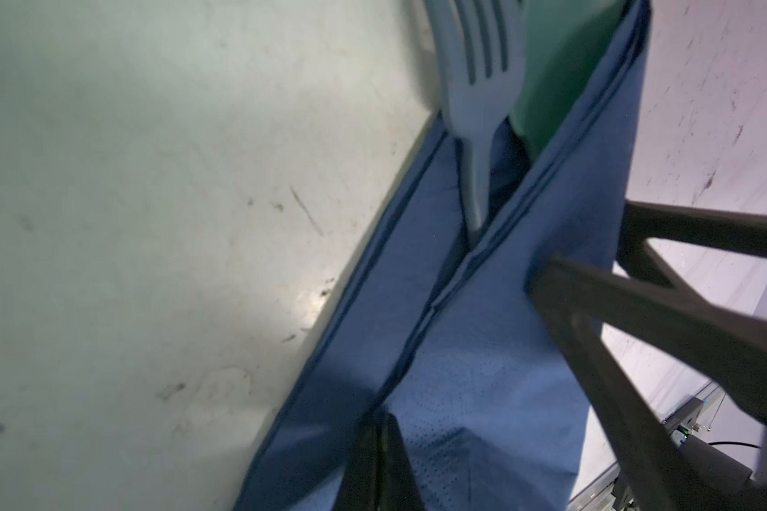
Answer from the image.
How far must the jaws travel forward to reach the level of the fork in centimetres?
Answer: 1.6 cm
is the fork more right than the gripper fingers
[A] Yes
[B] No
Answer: A
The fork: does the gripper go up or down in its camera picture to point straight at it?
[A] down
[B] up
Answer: B
